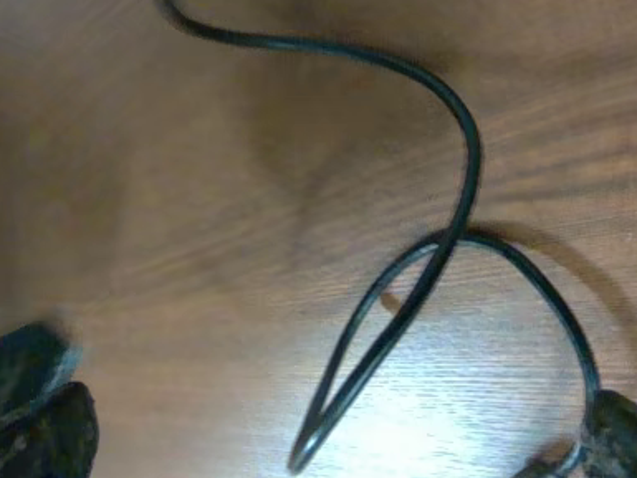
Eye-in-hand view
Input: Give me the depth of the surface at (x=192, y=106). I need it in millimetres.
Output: Roughly 313 millimetres.
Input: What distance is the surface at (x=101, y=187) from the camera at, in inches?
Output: I'd estimate 15.9 inches.
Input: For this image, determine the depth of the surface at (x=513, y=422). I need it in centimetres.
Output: Close to 23.0 centimetres.
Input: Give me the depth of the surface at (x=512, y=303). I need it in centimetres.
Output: Maybe 21.6 centimetres.
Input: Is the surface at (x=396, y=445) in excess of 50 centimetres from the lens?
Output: nope
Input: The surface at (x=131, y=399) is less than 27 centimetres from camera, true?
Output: nope
